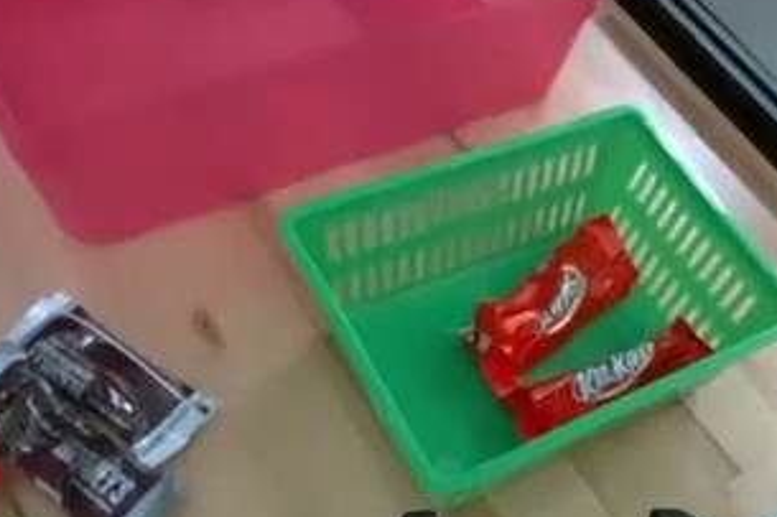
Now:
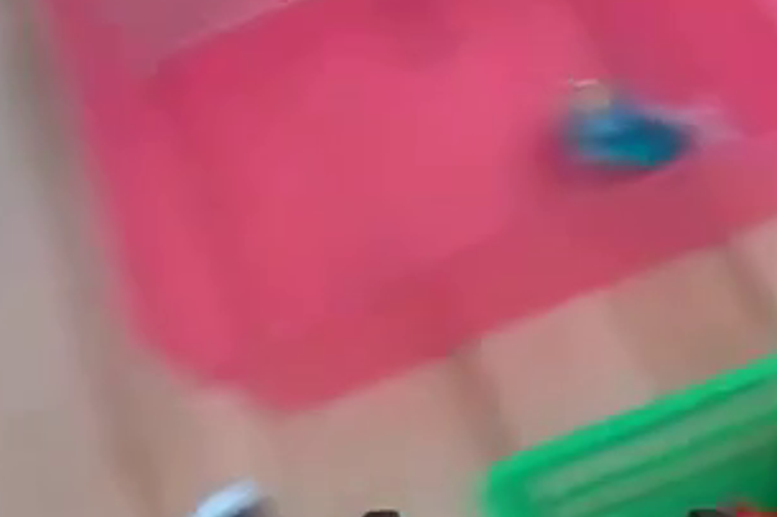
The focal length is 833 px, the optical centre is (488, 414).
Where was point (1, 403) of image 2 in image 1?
out of view
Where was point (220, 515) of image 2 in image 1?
[48, 313]
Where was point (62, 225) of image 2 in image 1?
out of view
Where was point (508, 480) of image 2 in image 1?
[304, 221]
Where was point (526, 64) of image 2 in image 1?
[288, 15]
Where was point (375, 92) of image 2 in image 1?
[164, 26]
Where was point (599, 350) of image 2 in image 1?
hidden
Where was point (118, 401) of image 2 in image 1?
out of view
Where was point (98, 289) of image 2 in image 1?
out of view
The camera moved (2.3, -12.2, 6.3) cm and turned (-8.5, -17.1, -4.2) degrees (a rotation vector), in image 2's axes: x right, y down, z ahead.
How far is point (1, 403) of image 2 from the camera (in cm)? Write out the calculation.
Same point in image 1: out of view, so can't triangulate
Depth by eye ≈ 28.4 cm
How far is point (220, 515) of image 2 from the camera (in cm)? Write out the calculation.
Same point in image 1: (48, 313)
Lens distortion: small
With the camera's turn undone = (48, 313) rotated by (8.5, 17.1, 4.2) degrees = (334, 179)
Shift in y = 179 - 515 = -336 px
Pixels from centre = 179 - 414 = -235 px
Depth = (focal length × move down - pixels from centre × move ahead) / shift = (833 × (-12.2) - (-235) × 6.3) / (-336) = (-10162.6 - (-1480.5)) / (-336) = -8682.1 / (-336) = 25.8 cm
